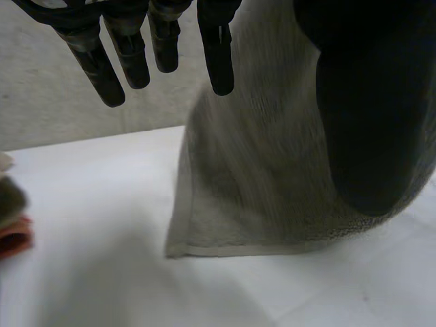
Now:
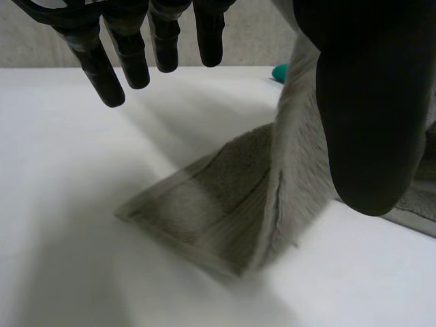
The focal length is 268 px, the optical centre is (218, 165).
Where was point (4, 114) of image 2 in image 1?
[107, 187]
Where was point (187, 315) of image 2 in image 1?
out of view
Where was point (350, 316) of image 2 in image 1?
out of view
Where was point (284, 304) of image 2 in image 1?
out of view
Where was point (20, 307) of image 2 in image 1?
out of view
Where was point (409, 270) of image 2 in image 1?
out of view
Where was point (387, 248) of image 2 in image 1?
out of view
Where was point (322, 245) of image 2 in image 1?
out of view
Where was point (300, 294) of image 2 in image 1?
out of view
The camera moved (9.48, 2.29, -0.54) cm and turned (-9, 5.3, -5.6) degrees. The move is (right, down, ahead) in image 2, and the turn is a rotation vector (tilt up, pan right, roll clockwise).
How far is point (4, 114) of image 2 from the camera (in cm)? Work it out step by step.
In image 1: (107, 187)
Lens distortion: small
With the camera's turn undone = (107, 187) rotated by (9, -5.3, 5.6) degrees = (77, 132)
Shift in x = 77 - 4 = 73 px
Pixels from centre = 77 - 218 = -141 px
Depth = (focal length * move right - pixels from centre * move ahead) / shift = (268 * 9.48 - (-141) * (-0.54)) / 73 = (2540.64 - 76.14) / 73 = 2464.5 / 73 = 33.8 cm
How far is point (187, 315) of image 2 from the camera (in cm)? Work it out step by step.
In image 1: out of view, so can't triangulate
Depth by eye ~ 13.5 cm
